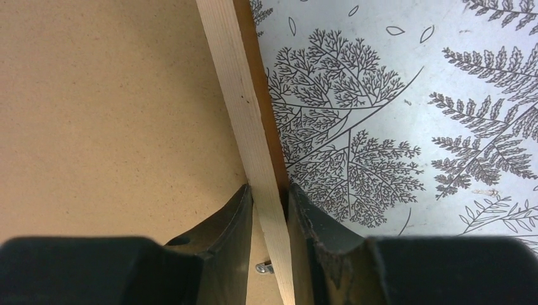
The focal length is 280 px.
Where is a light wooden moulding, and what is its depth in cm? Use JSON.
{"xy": [226, 15], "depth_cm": 11.0}
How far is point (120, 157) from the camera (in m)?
0.164
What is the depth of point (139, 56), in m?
0.135
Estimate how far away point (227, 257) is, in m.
0.069
